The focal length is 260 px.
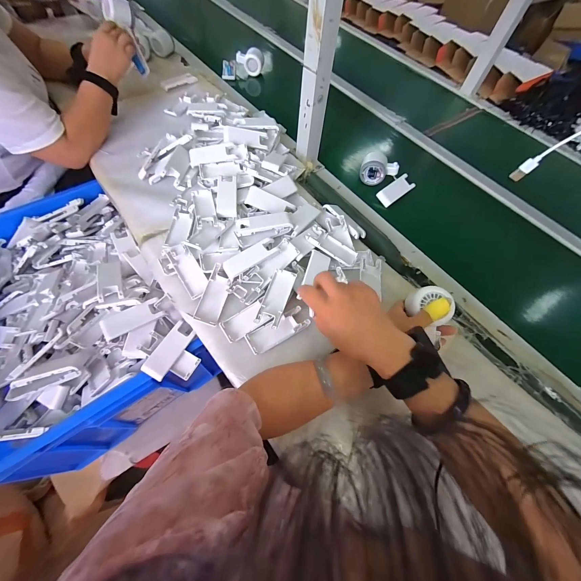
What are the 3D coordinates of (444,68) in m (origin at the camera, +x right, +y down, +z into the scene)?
(0.548, -0.789, 0.932)

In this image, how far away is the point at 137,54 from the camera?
0.657 metres

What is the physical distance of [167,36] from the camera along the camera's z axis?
0.826m

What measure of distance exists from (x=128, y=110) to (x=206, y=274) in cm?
57.1

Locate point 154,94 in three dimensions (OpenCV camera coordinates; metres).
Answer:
(-0.374, -0.542, 0.723)

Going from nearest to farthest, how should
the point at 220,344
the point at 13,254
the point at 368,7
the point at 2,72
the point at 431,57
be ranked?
1. the point at 220,344
2. the point at 2,72
3. the point at 13,254
4. the point at 431,57
5. the point at 368,7

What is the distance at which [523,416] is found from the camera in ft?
1.319

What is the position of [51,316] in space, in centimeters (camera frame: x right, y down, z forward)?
(-42.9, 4.6, 46.9)

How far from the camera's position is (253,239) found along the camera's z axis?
1.564 feet

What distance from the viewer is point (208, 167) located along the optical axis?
561mm

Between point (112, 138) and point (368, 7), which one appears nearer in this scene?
point (112, 138)

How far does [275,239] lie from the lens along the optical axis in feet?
1.613

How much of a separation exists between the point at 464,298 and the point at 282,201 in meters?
0.398

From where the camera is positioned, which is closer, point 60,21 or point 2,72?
point 2,72

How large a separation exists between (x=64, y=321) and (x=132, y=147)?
423 mm

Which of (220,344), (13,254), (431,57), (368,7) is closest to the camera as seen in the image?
(220,344)

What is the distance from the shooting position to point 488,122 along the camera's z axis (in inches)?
37.01

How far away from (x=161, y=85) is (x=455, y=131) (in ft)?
3.526

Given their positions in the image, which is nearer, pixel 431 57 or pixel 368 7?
pixel 431 57

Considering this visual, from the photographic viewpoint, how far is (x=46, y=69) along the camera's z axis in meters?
0.732

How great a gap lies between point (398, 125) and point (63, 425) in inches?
41.09

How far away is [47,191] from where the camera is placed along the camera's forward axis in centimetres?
69.2

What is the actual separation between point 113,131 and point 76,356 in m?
0.538
